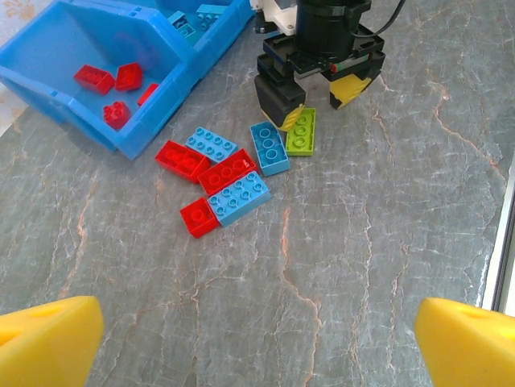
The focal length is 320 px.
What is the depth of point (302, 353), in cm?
27.9
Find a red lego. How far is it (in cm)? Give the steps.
Pixel: (95, 80)
Opposite edges: (90, 90), (98, 68)
Size in the image = √((98 - 90)² + (90 - 68)²) = 23 px
Actual size ≈ 3.8 cm
Distance = focal length · actual size / size in the image = 320 · 3.8 / 23 = 52.9 cm
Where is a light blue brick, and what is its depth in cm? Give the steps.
Pixel: (249, 193)
Opposite edges: (215, 213), (264, 183)
Size in the image = √((264 - 215)² + (213 - 183)²) = 57 px
Actual size ≈ 6.2 cm
Distance = focal length · actual size / size in the image = 320 · 6.2 / 57 = 34.8 cm
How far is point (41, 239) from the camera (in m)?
0.406
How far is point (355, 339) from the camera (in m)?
0.274
